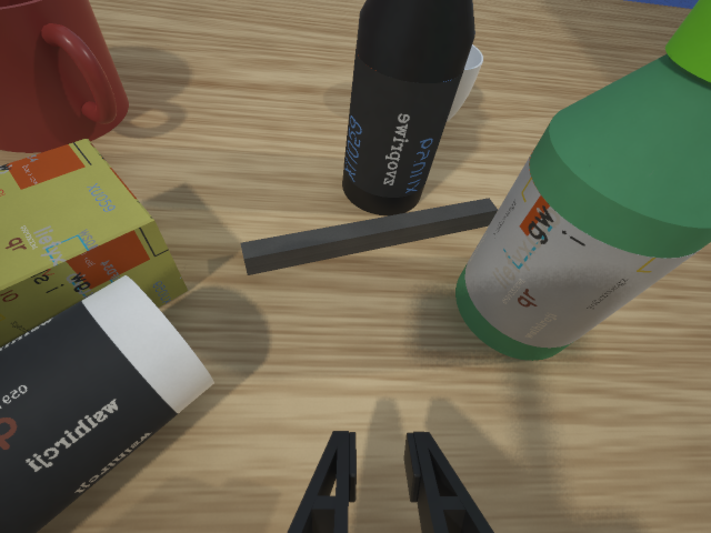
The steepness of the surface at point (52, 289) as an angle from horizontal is 90 degrees.
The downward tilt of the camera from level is 53 degrees.
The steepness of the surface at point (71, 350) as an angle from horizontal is 4 degrees.
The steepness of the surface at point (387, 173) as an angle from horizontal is 90 degrees.
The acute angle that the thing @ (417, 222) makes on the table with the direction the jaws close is 19 degrees.
